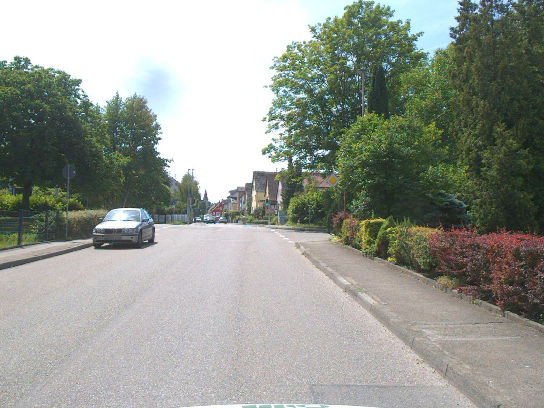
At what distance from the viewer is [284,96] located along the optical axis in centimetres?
4590

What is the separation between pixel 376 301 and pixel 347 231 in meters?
10.9

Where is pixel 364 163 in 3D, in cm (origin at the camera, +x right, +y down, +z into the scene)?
(292, -123, 1735)

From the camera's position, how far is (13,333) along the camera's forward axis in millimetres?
6459

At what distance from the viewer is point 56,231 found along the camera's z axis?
71.2 ft

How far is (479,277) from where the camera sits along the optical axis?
8244 millimetres

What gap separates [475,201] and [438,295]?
15.7m

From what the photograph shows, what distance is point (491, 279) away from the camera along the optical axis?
794cm

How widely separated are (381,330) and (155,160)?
60251 millimetres

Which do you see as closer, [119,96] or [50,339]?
[50,339]

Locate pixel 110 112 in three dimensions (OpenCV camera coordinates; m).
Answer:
(-18.49, -9.96, 62.22)

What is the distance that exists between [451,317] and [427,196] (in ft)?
38.9

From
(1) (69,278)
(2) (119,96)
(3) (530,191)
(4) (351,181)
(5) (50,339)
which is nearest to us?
(5) (50,339)

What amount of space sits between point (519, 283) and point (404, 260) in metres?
5.63

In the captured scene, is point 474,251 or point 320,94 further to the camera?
point 320,94

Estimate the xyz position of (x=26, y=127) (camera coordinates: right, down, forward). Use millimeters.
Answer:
(-13606, -4048, 29977)

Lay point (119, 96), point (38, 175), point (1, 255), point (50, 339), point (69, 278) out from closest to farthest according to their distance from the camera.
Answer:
1. point (50, 339)
2. point (69, 278)
3. point (1, 255)
4. point (38, 175)
5. point (119, 96)

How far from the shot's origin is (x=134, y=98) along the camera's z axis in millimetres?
64456

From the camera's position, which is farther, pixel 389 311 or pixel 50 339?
pixel 389 311

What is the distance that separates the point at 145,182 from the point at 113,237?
4766 cm

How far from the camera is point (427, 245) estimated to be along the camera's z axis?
1039cm

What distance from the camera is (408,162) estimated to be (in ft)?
58.4

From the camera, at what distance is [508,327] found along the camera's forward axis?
6.49 meters
